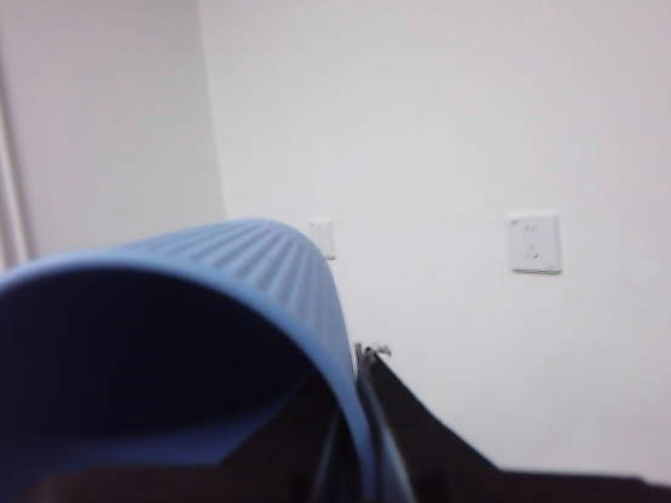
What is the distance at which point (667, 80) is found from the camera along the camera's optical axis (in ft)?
2.14

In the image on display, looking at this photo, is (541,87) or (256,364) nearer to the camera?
(256,364)

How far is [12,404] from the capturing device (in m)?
0.12

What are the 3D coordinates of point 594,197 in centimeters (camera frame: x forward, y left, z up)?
(74.1, -35.7, 7.4)

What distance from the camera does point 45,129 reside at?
3.970 feet

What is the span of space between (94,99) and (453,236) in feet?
2.81

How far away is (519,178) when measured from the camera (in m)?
0.82

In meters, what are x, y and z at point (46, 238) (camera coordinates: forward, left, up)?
(1.244, 0.639, 0.028)

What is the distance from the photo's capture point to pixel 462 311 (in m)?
0.95

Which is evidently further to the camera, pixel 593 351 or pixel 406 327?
pixel 406 327

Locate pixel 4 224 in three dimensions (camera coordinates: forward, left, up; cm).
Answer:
(119.4, 70.1, 5.7)

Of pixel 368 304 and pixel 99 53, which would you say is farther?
pixel 99 53

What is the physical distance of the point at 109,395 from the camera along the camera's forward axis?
153mm

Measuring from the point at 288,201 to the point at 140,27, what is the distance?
1.677 feet

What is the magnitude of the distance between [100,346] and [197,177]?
1.26 m

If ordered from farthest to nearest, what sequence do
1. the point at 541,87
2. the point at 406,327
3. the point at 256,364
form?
the point at 406,327 → the point at 541,87 → the point at 256,364

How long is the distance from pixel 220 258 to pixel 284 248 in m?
0.04

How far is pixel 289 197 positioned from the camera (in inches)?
49.57

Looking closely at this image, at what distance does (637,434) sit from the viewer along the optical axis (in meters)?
0.75

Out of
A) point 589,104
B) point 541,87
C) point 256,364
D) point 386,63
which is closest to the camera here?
point 256,364

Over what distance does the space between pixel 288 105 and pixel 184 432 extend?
110.0 centimetres

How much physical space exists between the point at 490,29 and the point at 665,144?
30.7 cm

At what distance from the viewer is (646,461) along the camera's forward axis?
0.74 meters
